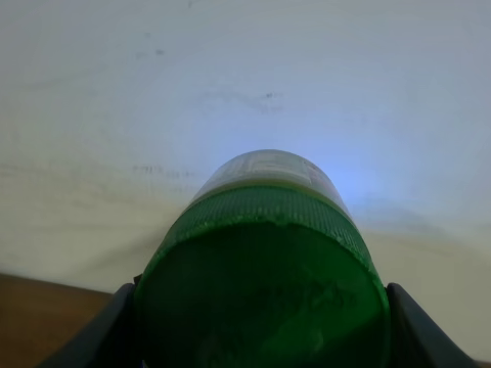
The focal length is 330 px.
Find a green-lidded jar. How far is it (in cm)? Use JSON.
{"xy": [261, 295], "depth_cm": 7.1}
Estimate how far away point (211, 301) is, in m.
0.073
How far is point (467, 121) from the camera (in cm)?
17.5
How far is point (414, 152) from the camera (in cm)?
19.0
